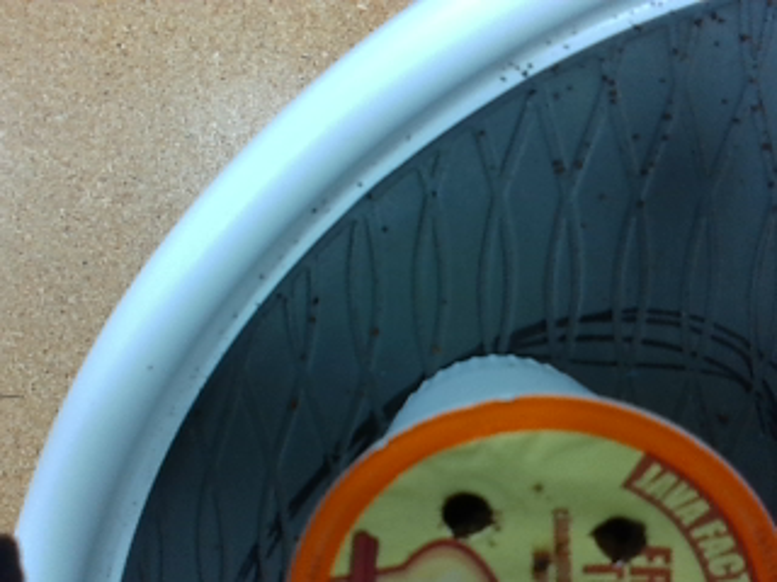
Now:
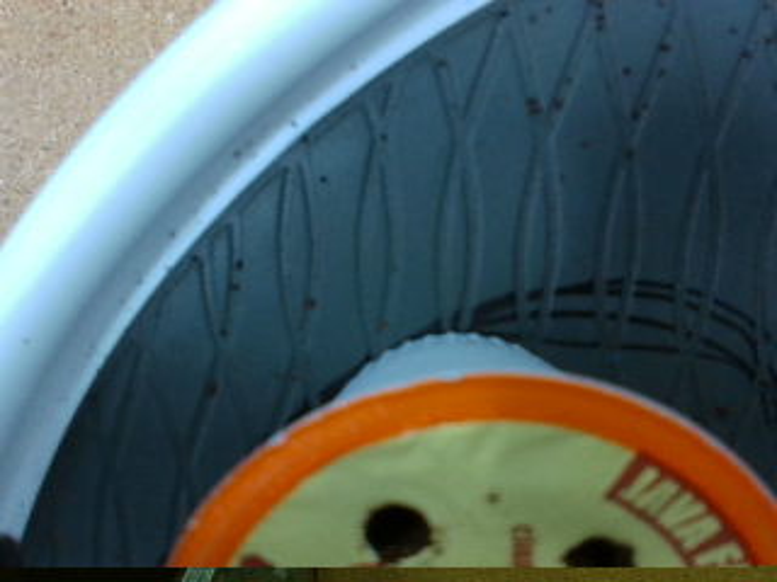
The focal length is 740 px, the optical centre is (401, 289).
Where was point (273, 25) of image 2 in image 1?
[346, 111]
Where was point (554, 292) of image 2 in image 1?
[579, 319]
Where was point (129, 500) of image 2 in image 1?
[225, 497]
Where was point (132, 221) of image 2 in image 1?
[232, 269]
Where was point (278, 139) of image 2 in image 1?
[347, 198]
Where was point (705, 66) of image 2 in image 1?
[701, 131]
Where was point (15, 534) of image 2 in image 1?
[130, 528]
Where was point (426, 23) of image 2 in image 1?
[468, 102]
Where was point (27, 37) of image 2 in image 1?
[85, 77]
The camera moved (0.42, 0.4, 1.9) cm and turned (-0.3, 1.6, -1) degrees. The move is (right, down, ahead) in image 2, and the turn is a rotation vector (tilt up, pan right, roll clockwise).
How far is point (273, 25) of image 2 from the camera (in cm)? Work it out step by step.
In image 1: (346, 111)
Lens distortion: small
Without the rotation = (346, 111) rotated by (0.3, -1.6, 1) degrees = (328, 105)
Disparity in y = 105 - 25 = 80 px
Pixels from centre = 105 - 289 = -184 px
Depth = (focal length * move down - pixels from centre * move ahead) / disparity = (740 * 0.4 - (-184) * 1.9) / 80 = (296 - (-349.6)) / 80 = 645.6 / 80 = 8.1 cm
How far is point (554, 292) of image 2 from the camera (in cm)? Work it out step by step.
In image 1: (579, 319)
Lens distortion: small
Without the rotation = (579, 319) rotated by (0.3, -1.6, 1) degrees = (557, 318)
Disparity in y = 318 - 292 = 26 px
Pixels from centre = 318 - 289 = 29 px
Depth = (focal length * move down - pixels from centre * move ahead) / disparity = (740 * 0.4 - 29 * 1.9) / 26 = (296 - 55.1) / 26 = 240.9 / 26 = 9.3 cm
